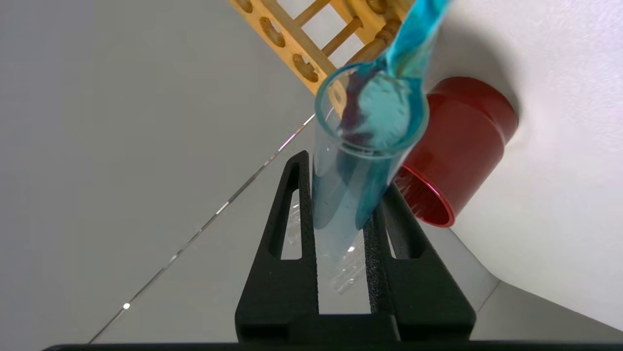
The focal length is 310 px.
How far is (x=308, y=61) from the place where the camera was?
20.6 centimetres

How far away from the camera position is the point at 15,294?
34.4cm

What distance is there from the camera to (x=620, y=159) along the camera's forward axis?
0.648 feet

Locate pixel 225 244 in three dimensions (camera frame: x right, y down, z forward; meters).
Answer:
(-0.105, 0.091, 0.397)

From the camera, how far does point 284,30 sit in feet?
0.607

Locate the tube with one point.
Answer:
[370,122]

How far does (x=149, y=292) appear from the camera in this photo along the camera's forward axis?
14.86 inches

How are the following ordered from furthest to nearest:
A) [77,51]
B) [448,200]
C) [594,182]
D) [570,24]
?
[77,51]
[594,182]
[448,200]
[570,24]

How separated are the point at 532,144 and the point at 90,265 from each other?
1.507 ft

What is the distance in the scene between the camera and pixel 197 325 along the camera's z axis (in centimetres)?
39.4

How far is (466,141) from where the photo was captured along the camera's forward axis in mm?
209

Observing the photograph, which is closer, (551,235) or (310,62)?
(310,62)

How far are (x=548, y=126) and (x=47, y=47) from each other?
18.76 inches

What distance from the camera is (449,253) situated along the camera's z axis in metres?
0.495

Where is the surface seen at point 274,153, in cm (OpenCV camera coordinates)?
(-4.4, -2.5, 40.8)

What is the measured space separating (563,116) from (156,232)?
15.88 inches

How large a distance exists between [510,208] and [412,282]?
1.039ft

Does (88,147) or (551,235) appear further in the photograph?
(88,147)
